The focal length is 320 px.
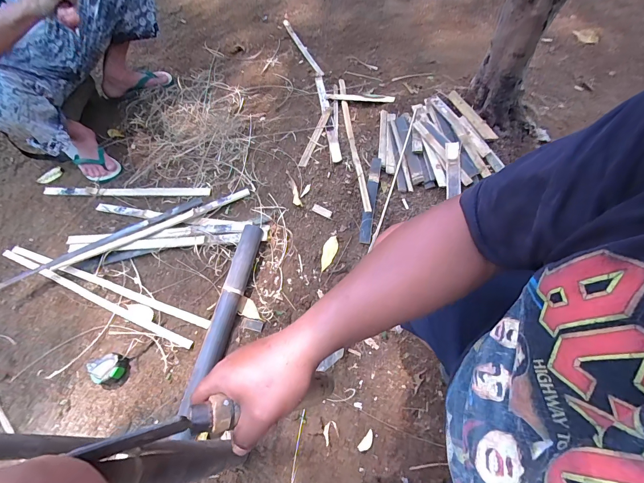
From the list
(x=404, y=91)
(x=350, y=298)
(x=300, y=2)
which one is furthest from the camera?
(x=300, y=2)

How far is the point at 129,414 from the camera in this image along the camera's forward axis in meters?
0.76

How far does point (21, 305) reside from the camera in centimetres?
90.8

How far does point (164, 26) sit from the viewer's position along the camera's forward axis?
151.4cm

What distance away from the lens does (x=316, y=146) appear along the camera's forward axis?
1.02 m

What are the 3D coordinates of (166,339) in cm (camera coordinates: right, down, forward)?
(-39.7, 25.0, 82.5)

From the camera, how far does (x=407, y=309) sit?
32.2 cm

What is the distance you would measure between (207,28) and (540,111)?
141.1 centimetres

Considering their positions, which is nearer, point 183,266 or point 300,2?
point 183,266

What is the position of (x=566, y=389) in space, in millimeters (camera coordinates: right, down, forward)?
(156, 95, 206)

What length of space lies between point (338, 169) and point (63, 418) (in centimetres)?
93.9

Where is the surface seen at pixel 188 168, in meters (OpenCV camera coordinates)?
(-0.446, -0.246, 1.083)

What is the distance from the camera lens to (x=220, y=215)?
0.99 meters

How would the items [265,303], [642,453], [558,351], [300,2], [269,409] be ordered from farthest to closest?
[300,2]
[265,303]
[269,409]
[558,351]
[642,453]

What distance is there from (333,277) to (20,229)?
1.02 metres

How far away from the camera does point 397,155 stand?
3.064ft

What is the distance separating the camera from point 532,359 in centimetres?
23.0

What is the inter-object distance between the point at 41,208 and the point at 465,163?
4.343ft

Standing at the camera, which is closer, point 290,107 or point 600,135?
point 600,135

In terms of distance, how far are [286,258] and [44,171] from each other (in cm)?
94.7

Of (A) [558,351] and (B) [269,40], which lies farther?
(B) [269,40]

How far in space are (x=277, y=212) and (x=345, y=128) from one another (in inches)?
14.08

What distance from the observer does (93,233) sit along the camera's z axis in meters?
1.00
